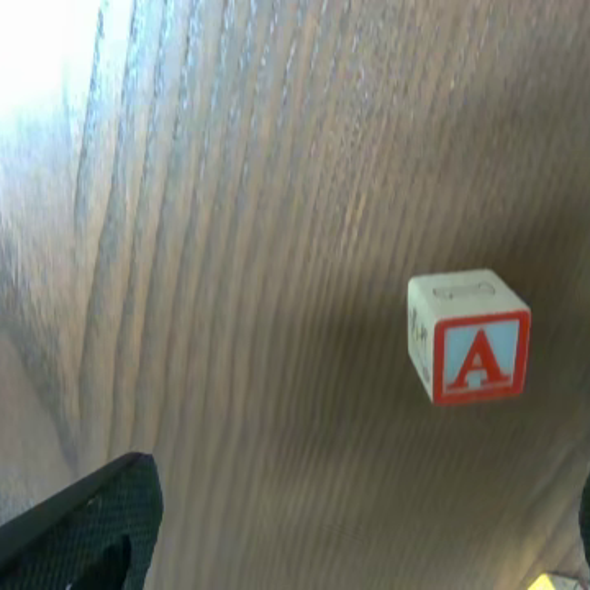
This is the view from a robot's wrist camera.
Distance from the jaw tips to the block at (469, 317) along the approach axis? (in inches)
2.5 inches
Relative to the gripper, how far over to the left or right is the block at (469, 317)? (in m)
0.030 metres right
